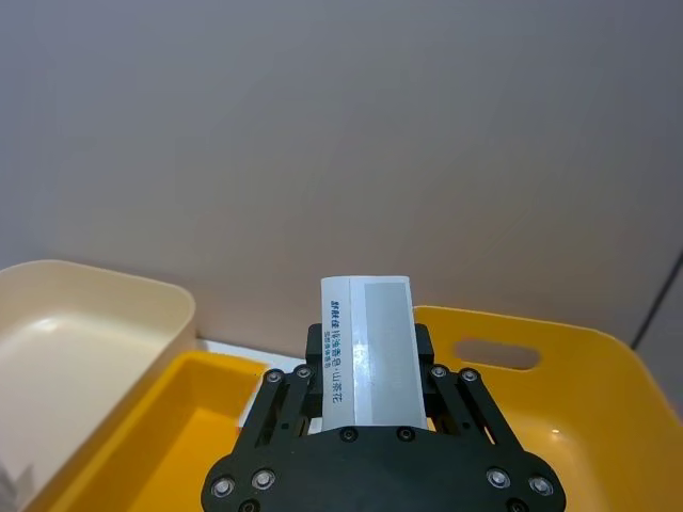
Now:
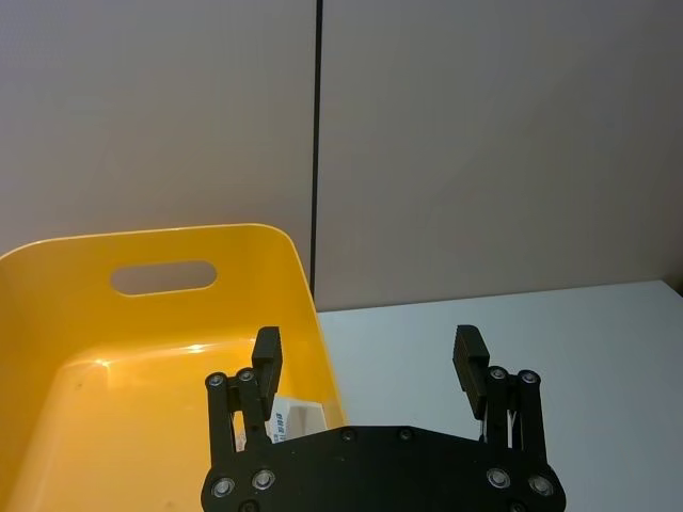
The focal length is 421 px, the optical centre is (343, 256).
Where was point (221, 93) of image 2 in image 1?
[615, 224]
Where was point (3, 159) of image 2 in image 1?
[423, 244]
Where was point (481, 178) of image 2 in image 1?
out of view
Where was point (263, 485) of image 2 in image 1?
on the gripper
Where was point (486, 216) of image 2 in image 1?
out of view
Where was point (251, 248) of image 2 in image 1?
[586, 350]
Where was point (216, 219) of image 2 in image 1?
[557, 317]
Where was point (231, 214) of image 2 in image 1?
[572, 317]
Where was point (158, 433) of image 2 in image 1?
hidden
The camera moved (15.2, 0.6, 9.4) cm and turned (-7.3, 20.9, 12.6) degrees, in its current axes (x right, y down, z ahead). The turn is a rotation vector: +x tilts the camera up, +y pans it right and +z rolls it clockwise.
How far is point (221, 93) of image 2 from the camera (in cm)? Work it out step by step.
Match in image 1: (615, 224)
Lens distortion: small
Without the rotation = (615, 224) rotated by (7.3, -20.9, -12.6) degrees = (420, 141)
Parallax in x = 420 - 221 = 199 px
Pixels from centre = 420 - 343 = 77 px
Depth = (focal length * move right - pixels from centre * move ahead) / parallax = (421 * 15.2 - 77 * 9.4) / 199 = (6399.2 - 723.8) / 199 = 5675.4 / 199 = 28.5 cm
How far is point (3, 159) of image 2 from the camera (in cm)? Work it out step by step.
Match in image 1: (423, 244)
Lens distortion: small
Without the rotation = (423, 244) rotated by (7.3, -20.9, -12.6) degrees = (258, 189)
Parallax in x = 258 - 3 = 255 px
Pixels from centre = 258 - 343 = -85 px
Depth = (focal length * move right - pixels from centre * move ahead) / parallax = (421 * 15.2 - (-85) * 9.4) / 255 = (6399.2 - (-799)) / 255 = 7198.2 / 255 = 28.2 cm
